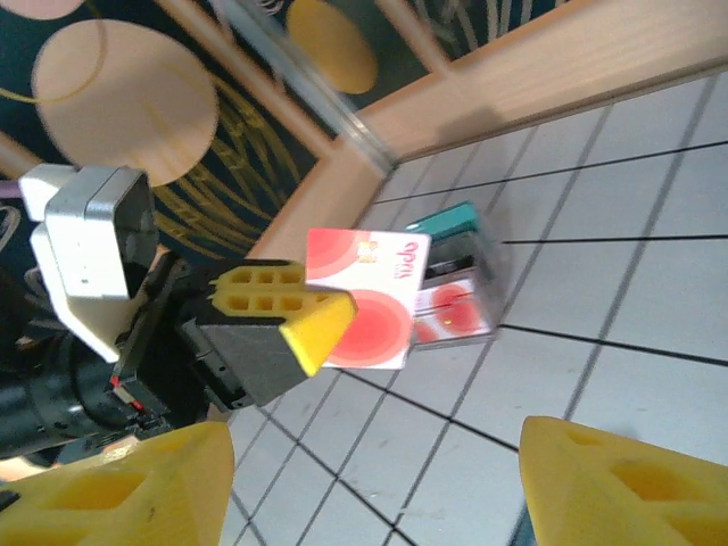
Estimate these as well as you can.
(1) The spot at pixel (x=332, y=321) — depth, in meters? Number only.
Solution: 0.205
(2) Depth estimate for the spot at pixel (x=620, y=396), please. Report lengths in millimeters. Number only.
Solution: 305
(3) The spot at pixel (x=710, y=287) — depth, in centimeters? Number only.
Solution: 30.7
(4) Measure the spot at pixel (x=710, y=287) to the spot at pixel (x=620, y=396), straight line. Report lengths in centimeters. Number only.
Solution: 9.8
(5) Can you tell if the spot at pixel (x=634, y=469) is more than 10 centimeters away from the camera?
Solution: No
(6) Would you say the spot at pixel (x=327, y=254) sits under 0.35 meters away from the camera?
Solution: Yes
